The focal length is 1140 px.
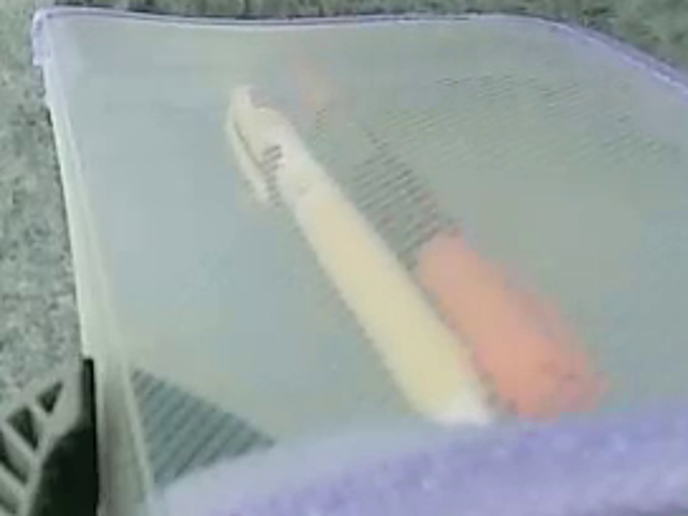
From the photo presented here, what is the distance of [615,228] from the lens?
26.7 cm

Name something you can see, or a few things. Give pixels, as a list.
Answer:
- cream pen [360, 266]

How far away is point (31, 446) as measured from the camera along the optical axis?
0.12m

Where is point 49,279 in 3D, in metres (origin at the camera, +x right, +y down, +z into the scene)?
(-0.071, 0.005, 0.271)

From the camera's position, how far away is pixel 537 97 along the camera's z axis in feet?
0.91

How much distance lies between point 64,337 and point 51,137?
49 mm

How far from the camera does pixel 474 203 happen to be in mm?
257

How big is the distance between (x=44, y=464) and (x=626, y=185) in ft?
0.63

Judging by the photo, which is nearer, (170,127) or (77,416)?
(77,416)

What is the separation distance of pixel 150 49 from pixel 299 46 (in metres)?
0.04

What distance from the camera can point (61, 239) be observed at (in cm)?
27.2

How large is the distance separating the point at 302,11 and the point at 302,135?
0.05 meters

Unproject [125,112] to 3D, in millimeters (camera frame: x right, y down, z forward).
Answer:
(-49, -33, 255)

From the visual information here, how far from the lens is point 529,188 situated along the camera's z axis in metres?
0.27

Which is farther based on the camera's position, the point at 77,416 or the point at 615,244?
the point at 615,244

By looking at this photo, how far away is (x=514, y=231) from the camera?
25.5 centimetres

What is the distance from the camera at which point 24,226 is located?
0.887 ft
